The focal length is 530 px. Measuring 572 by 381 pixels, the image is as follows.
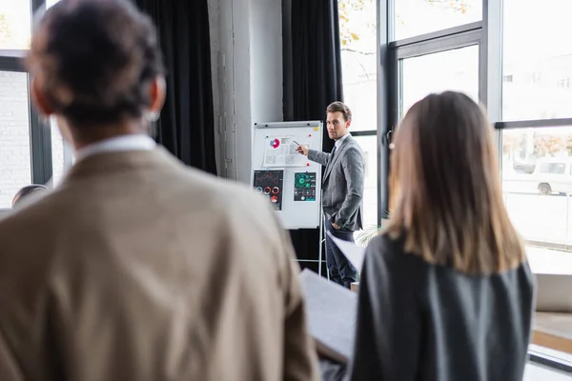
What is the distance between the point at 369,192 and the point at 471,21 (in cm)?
158

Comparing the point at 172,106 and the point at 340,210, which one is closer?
the point at 340,210

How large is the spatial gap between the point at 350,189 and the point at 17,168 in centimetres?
273

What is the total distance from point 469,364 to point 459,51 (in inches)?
126

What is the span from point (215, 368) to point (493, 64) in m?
3.36

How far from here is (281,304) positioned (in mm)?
758

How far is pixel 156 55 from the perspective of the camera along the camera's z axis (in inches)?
27.0

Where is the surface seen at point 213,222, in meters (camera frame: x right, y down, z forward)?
(-0.09, 0.04, 0.66)

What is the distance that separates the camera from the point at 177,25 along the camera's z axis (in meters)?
4.79

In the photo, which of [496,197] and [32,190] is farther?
[32,190]

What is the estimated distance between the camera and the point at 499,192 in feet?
3.30

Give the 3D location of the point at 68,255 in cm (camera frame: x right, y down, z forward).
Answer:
(-25, 7, 59)

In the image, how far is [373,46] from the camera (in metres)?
4.42

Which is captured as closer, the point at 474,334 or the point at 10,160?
the point at 474,334

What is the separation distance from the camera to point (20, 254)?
59 centimetres

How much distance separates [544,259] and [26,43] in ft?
13.9

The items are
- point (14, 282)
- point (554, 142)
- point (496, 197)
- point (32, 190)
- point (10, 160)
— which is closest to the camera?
point (14, 282)

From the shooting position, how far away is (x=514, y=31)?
344cm

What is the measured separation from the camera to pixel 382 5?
4.20 meters

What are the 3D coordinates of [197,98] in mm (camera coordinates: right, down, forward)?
(-819, -854, 4887)

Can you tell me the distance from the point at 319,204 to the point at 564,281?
2920 millimetres

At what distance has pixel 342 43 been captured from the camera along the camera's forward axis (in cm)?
463

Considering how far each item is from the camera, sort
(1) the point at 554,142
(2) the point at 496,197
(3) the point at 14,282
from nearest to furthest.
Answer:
1. (3) the point at 14,282
2. (2) the point at 496,197
3. (1) the point at 554,142
